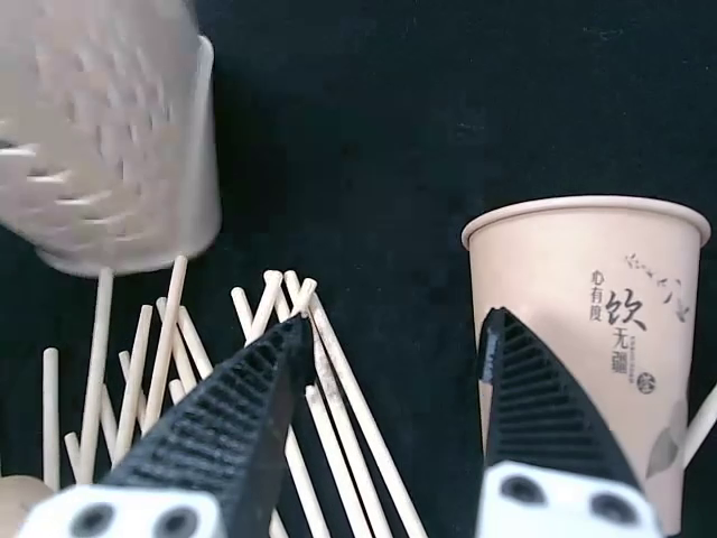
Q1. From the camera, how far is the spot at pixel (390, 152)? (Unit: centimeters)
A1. About 23.0 cm

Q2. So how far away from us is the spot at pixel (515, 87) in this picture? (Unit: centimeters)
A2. About 22.6 cm

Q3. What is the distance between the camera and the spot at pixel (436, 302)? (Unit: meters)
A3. About 0.202 m

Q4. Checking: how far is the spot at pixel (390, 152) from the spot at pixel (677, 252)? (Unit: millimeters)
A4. About 122 mm

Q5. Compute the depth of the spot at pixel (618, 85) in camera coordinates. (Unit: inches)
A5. About 8.5 in

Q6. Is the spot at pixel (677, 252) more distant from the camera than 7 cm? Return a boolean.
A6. True

